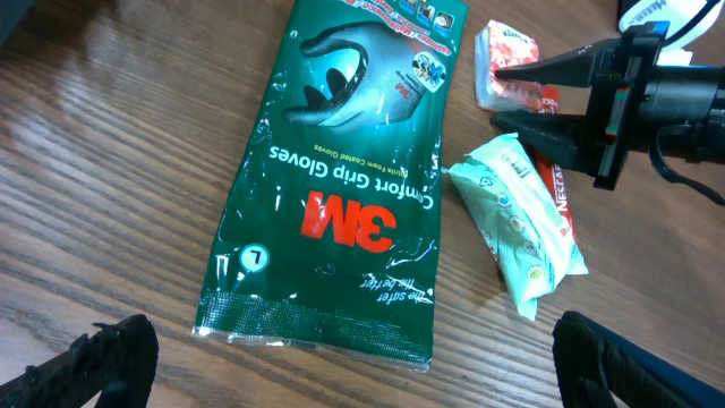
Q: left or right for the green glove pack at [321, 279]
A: For the green glove pack at [321, 279], it's left.
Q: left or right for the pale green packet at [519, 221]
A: For the pale green packet at [519, 221], it's right.
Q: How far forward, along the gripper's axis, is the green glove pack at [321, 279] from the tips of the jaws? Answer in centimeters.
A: It's 10.2 cm.
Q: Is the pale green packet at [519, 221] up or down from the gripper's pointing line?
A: Go down.
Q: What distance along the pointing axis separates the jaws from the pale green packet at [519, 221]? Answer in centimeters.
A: It's 14.5 cm.
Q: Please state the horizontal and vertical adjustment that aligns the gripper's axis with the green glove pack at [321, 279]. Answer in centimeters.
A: You'd move 2.4 cm to the left and 6.1 cm down.
